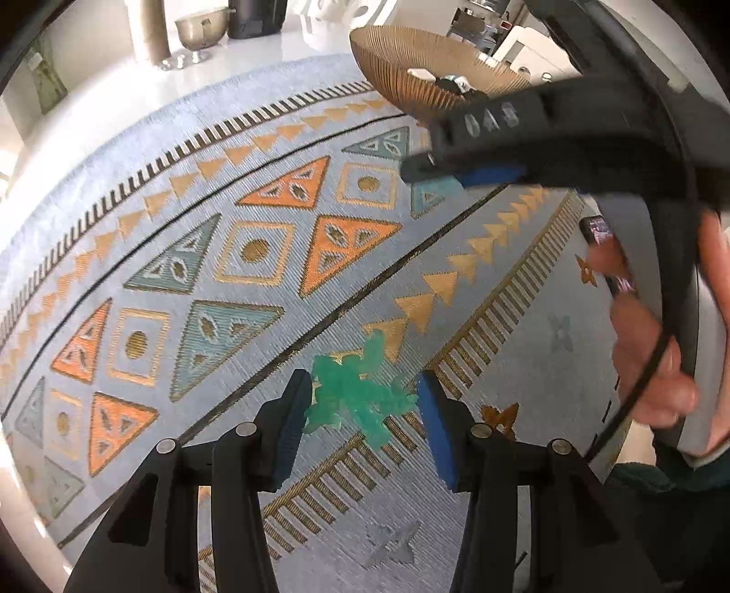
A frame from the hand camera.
**Question:** Which is farther away in this picture, point (438,252) or point (204,273)?
A) point (204,273)
B) point (438,252)
**Answer:** B

**Question:** Check whether the distance from the camera to point (517,388) is below 9 centimeters.
A) No
B) Yes
**Answer:** A

**Question:** Please report the distance between the lens and point (564,254).
A) 10.8 centimeters
B) 22.0 centimeters
C) 5.3 centimeters
**Answer:** B

**Question:** Q: distance between point (269,370) and point (449,205)?
A) 17.8 centimeters
B) 31.9 centimeters
C) 9.9 centimeters
**Answer:** A

